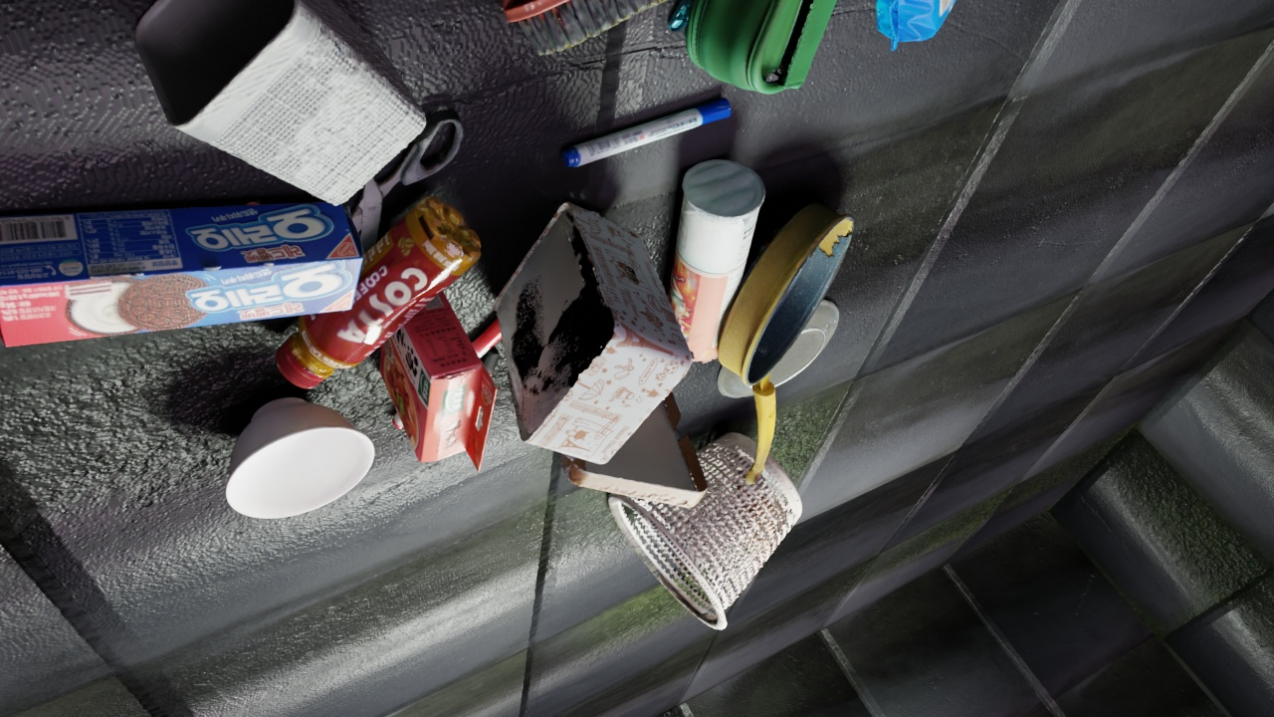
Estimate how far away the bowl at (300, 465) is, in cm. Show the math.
Opposite edges: (231, 457), (374, 457)
Real span across the line of sight ≈ 11.9 cm
Span in pixels = 374 − 231 = 143 px
Focal length ≈ 910 px
Distance = focal length × real span / span in pixels = 910 × 11.9 / 143 = 75.7 cm
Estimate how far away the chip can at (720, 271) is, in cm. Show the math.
Opposite edges: (747, 166), (693, 360)
Real span across the line of sight ≈ 19.0 cm
Span in pixels = √((747 − 693)² + (360 − 166)²) = 201 px
Distance = focal length × real span / span in pixels = 910 × 19.0 / 201 = 86.0 cm
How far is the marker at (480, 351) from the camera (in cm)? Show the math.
Opposite edges: (454, 314), (395, 428)
Real span across the line of sight ≈ 11.7 cm
Span in pixels = √((454 − 395)² + (428 − 314)²) = 128 px
Distance = focal length × real span / span in pixels = 910 × 11.7 / 128 = 83.2 cm
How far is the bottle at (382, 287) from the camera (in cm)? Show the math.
Opposite edges: (286, 379), (462, 216)
Real span across the line of sight ≈ 17.6 cm
Span in pixels = √((462 − 286)² + (379 − 216)²) = 240 px
Distance = focal length × real span / span in pixels = 910 × 17.6 / 240 = 66.7 cm
